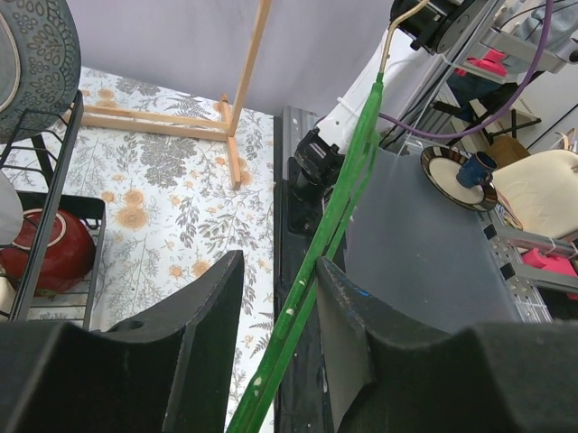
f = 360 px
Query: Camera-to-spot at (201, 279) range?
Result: The distance between the lens and the spot at (201, 279) is 11.1 cm.
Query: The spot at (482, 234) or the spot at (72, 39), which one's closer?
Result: Looking at the spot at (72, 39) and the spot at (482, 234), what sits nearer the lens is the spot at (72, 39).
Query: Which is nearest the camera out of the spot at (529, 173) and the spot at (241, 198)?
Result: Between the spot at (529, 173) and the spot at (241, 198), the one more in the foreground is the spot at (241, 198).
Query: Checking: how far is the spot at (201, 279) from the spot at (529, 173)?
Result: The distance from the spot at (201, 279) to the spot at (529, 173) is 154.3 cm.
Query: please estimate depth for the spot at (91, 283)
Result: The spot at (91, 283) lies at roughly 42.1 cm from the camera.
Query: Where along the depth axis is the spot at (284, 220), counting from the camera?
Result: The spot at (284, 220) has a depth from the camera of 65.3 cm.
